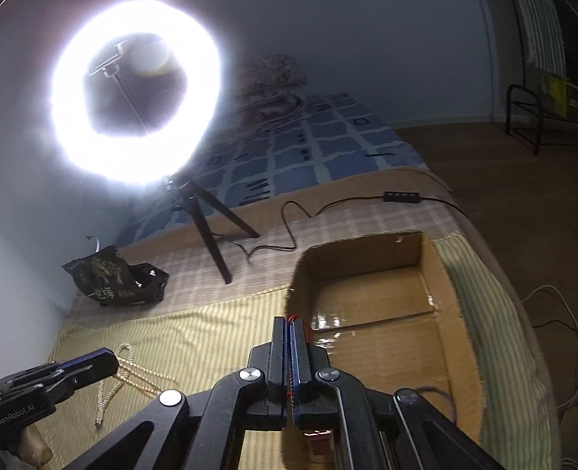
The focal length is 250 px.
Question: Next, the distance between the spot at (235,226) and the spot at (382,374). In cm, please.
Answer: 40.4

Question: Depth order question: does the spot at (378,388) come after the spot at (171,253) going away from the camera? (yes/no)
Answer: No.

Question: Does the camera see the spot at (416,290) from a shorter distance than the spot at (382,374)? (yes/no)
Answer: No.

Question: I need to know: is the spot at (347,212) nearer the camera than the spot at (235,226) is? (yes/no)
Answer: Yes.

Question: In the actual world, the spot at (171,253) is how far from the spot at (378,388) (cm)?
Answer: 49.4

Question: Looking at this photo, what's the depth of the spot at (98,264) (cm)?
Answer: 37.9

